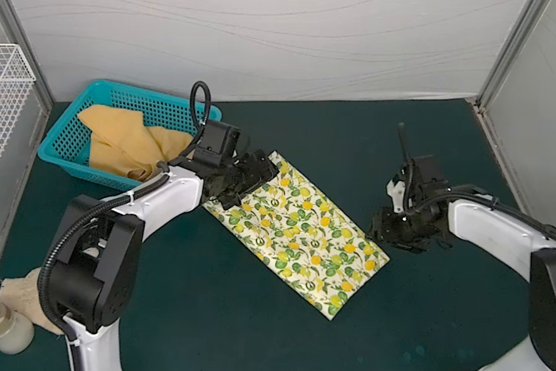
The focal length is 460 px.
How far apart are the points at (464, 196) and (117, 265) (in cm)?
47.9
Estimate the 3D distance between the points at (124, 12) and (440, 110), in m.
0.86
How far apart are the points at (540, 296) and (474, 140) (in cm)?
76.7
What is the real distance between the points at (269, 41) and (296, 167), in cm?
31.5
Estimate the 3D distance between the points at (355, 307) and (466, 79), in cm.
70.8
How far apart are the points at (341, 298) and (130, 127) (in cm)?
61.8
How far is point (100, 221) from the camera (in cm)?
55.0
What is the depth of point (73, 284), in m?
0.51
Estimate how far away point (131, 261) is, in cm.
50.9
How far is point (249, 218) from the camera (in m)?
0.98
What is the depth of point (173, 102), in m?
1.12
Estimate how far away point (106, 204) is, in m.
0.55
